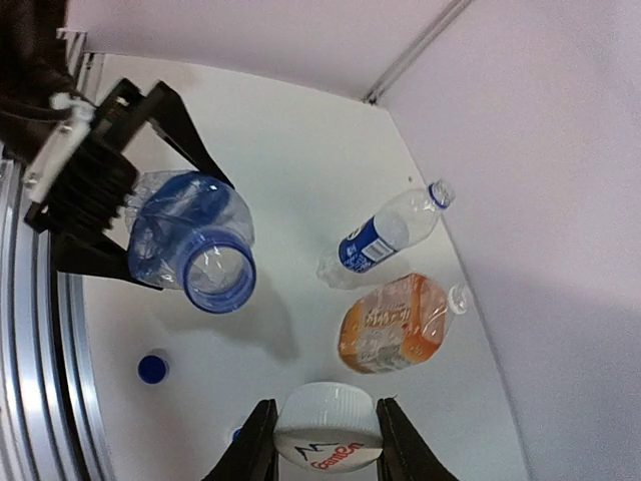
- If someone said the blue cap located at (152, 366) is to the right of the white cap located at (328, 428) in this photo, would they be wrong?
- Yes.
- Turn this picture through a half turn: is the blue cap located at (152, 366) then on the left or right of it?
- Right.
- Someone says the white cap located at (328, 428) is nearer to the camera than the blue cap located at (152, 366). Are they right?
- Yes.
